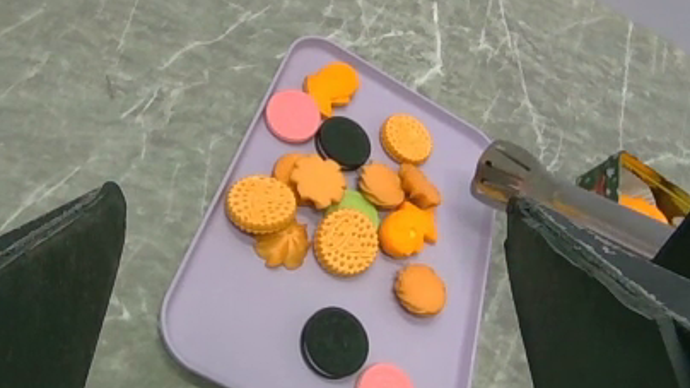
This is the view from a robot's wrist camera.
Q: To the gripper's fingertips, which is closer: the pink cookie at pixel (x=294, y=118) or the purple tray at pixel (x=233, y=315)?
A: The purple tray
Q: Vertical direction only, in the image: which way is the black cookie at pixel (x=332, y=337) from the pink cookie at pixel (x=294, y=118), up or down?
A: Down
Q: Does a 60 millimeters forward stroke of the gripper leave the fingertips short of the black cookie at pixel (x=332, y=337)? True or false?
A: True
